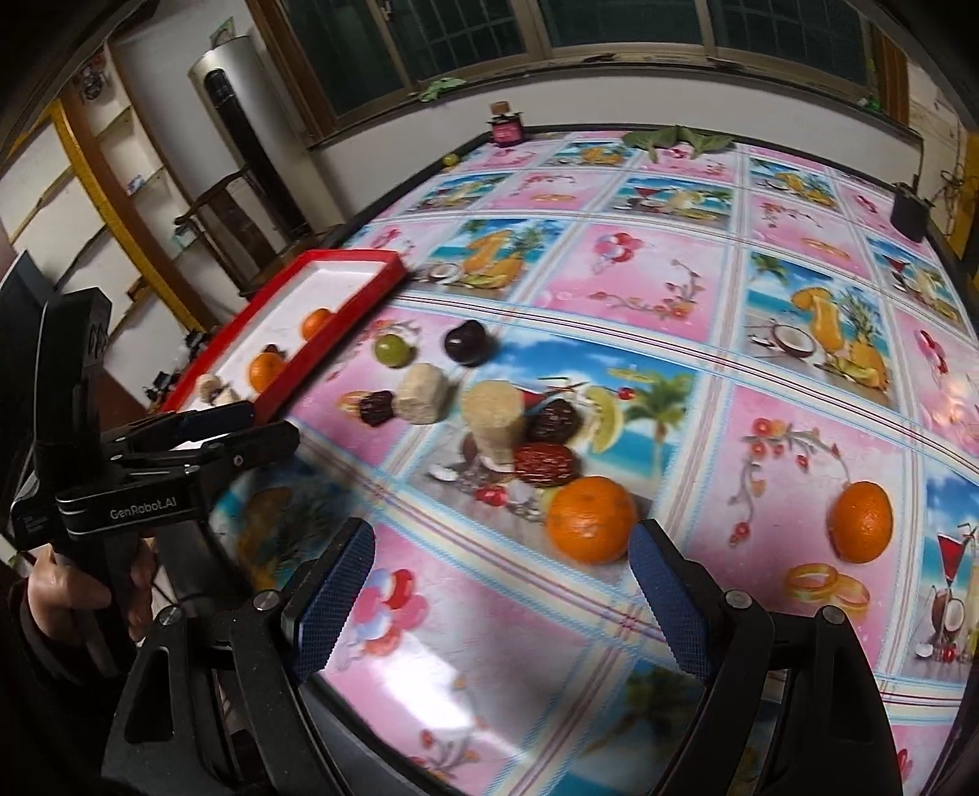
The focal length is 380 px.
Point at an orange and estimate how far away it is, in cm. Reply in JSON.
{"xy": [593, 515], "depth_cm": 13.7}
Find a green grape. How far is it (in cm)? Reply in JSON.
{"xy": [392, 352], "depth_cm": 25.3}
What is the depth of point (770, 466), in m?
0.15
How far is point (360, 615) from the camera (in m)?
0.16
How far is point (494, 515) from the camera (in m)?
0.18
